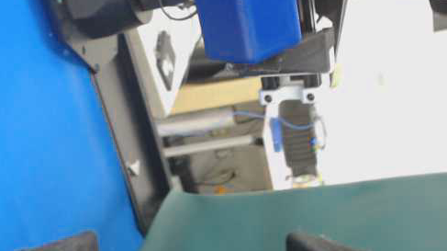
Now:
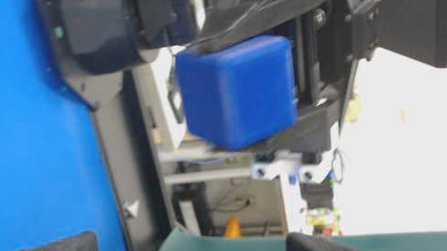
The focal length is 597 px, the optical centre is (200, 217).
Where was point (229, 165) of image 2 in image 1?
[214, 138]
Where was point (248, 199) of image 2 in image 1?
[233, 172]
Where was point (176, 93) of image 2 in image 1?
[164, 60]
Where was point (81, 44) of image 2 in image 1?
[80, 8]
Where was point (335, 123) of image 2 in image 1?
[332, 48]
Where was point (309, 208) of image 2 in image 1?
[294, 175]
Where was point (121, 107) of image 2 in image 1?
[118, 70]
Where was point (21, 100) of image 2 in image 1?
[29, 63]
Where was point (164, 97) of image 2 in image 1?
[153, 65]
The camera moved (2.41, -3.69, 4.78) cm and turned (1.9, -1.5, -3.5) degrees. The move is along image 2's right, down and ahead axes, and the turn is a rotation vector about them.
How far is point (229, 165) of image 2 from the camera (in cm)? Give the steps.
In image 1: (214, 138)
Lens distortion: small
Corrected for the turn = (214, 138) rotated by (-1.9, 1.5, 3.5) degrees = (234, 159)
Parallax in y = 159 − 165 = -6 px, too small to triangulate
Depth by eye ≈ 299.1 cm
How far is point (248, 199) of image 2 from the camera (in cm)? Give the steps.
In image 1: (233, 172)
Lens distortion: small
Corrected for the turn = (233, 172) rotated by (-1.9, 1.5, 3.5) degrees = (251, 194)
Parallax in y = 194 − 199 = -5 px, too small to triangulate
Depth by eye ≈ 351.3 cm
